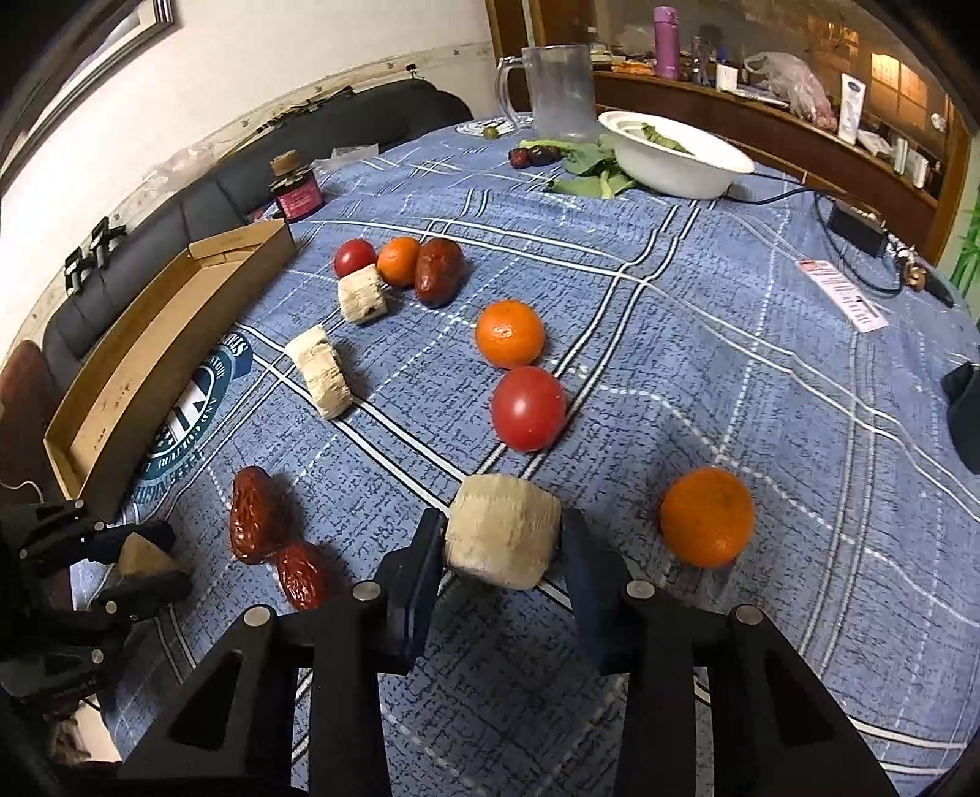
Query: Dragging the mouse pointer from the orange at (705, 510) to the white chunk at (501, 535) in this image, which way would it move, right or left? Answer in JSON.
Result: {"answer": "left"}
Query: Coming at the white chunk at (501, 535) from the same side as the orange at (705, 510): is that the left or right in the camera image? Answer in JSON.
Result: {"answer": "right"}
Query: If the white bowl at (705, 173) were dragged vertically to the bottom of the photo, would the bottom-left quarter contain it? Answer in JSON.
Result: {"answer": "no"}
